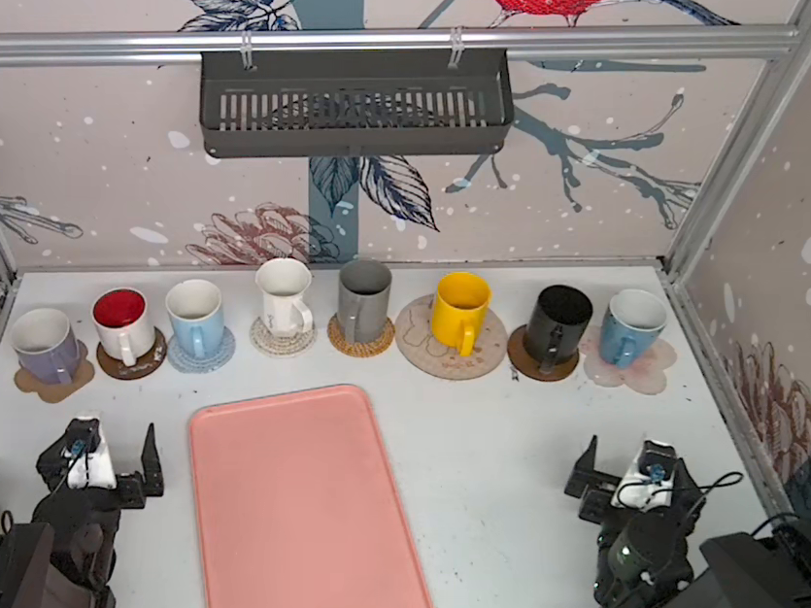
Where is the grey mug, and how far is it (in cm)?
(364, 287), 106.3 cm
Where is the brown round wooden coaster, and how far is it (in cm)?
(518, 347), 111.3 cm
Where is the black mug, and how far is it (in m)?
(559, 317), 1.030 m
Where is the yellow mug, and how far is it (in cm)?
(459, 312), 105.8 cm
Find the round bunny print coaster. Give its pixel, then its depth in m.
(414, 318), 1.152 m
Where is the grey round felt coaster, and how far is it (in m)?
(202, 365), 1.098 m
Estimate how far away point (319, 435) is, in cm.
102.0
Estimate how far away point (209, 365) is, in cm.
109.8
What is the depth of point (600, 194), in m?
1.170
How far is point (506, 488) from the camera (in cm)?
97.0
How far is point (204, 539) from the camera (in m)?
0.911
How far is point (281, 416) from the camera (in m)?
1.038
